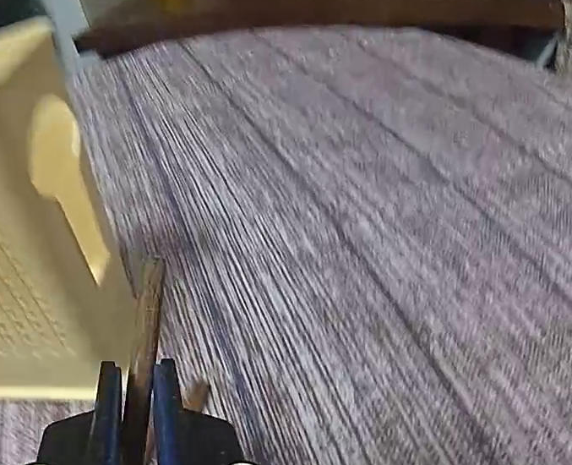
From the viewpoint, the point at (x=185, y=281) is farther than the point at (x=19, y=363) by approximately 0.072 m.
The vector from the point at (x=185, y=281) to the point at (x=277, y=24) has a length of 0.535 m.
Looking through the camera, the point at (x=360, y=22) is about 0.675 m away.
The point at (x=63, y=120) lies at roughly 0.173 m from the camera.
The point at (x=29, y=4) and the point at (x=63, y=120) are 0.780 m apart.
